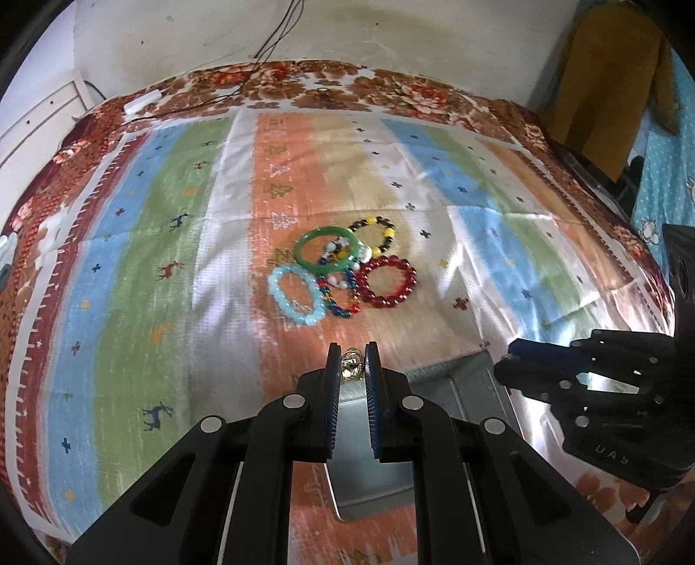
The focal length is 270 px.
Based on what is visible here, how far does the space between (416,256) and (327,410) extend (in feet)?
0.908

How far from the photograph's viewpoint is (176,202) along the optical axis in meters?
0.318

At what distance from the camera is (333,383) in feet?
0.309

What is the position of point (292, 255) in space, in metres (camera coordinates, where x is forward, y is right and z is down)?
(0.301, -0.069, -0.036)

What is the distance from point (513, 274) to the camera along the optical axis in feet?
1.150

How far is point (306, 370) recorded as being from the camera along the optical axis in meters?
0.225

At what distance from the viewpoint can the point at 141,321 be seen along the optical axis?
0.212 m

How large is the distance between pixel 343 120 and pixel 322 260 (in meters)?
0.462

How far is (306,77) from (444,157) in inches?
22.00

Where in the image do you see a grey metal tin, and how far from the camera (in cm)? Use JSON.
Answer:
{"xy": [474, 383], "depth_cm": 19.9}

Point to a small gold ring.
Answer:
[352, 364]

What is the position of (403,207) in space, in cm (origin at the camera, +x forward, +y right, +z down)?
(38.4, 7.7, -12.0)

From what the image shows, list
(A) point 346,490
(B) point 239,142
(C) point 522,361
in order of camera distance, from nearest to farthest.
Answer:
(C) point 522,361 → (A) point 346,490 → (B) point 239,142

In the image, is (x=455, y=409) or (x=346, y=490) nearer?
(x=346, y=490)

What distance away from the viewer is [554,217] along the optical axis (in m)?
0.507

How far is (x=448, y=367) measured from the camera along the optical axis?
19.3cm

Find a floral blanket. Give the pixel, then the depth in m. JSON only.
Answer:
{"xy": [391, 87], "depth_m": 0.724}

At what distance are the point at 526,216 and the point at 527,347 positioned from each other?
449mm

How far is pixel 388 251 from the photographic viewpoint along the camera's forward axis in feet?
1.076

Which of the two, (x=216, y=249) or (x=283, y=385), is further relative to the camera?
(x=216, y=249)
